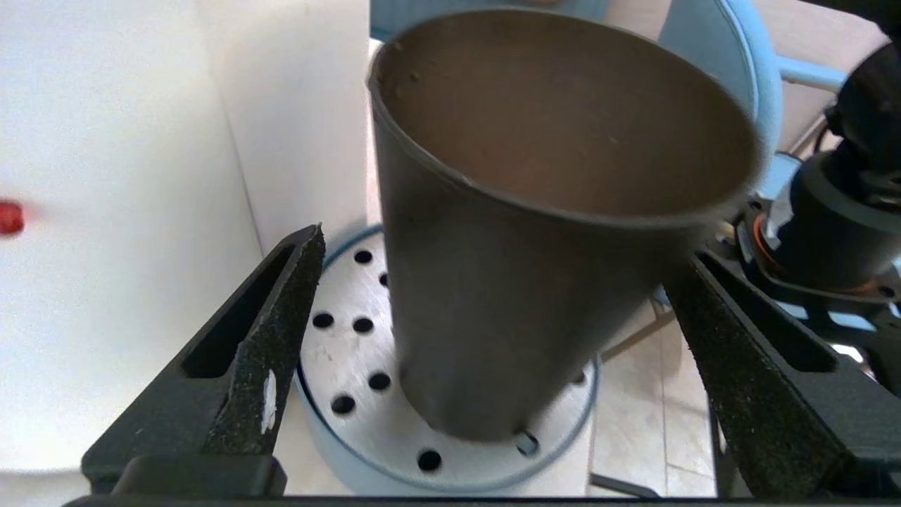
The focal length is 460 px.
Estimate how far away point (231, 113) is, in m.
0.10
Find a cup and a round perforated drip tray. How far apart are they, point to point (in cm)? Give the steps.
Cup: at (536, 282), depth ~ 8.0 cm
Round perforated drip tray: at (345, 353), depth ~ 17.2 cm
Offset in the image plane ~ 6.2 cm
Depth offset = 17.2 - 8.0 = 9.2 cm
Total distance = sqrt(offset in the image plane**2 + depth offset**2) = sqrt(6.2**2 + 9.2**2) = 11.1 cm
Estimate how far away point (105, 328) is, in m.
0.11
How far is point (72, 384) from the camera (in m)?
0.12
